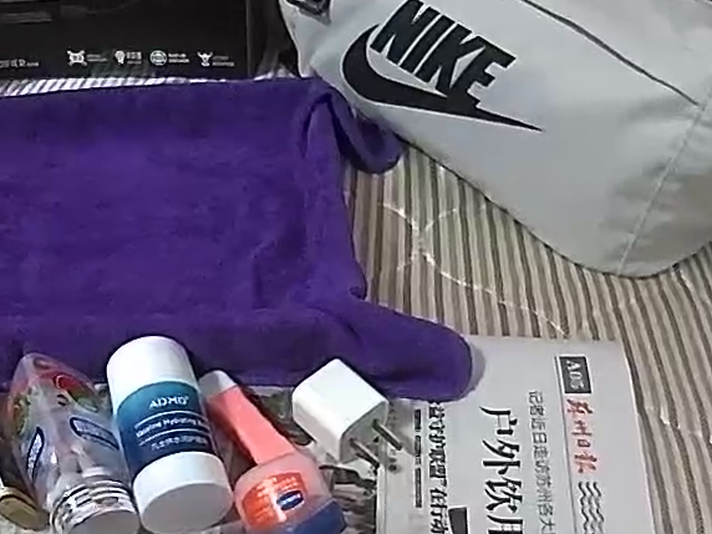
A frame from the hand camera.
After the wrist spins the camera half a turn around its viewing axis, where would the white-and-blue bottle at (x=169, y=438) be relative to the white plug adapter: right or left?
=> right
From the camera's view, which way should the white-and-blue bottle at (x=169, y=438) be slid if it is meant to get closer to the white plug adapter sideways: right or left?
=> right
